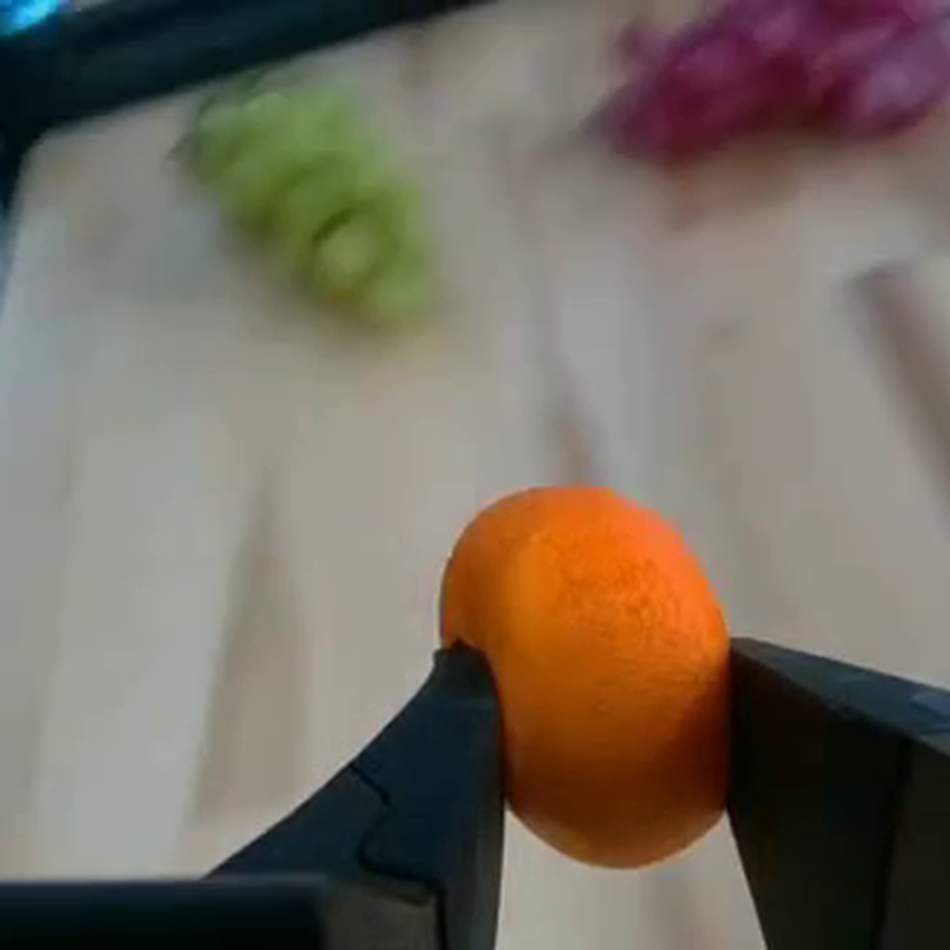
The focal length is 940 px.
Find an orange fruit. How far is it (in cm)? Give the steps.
Position in the image: (577, 598)
Opposite edges: (526, 492), (674, 851)
Span in pixels = √((674 − 526)² + (851 − 492)²) = 388 px
True span ≈ 4.2 cm
Depth = focal length × true span / span in pixels = 940 × 4.2 / 388 = 10.2 cm
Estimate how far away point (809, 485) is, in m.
0.26
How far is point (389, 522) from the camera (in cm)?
28.5
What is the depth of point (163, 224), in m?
0.39
